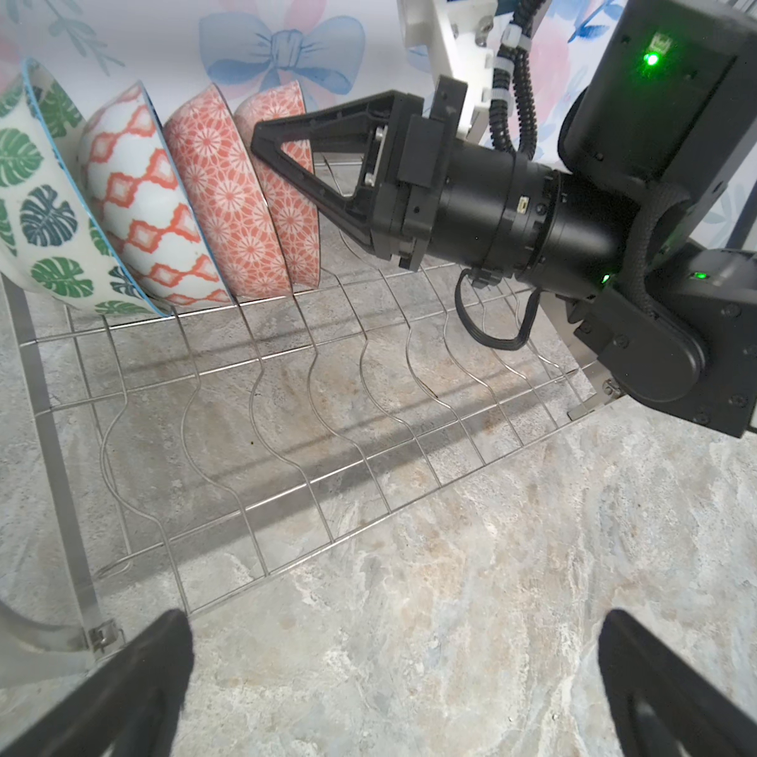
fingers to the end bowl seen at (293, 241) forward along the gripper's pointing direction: 7.8 inches
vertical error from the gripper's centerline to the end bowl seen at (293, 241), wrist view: up 1.9 inches
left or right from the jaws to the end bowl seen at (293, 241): left
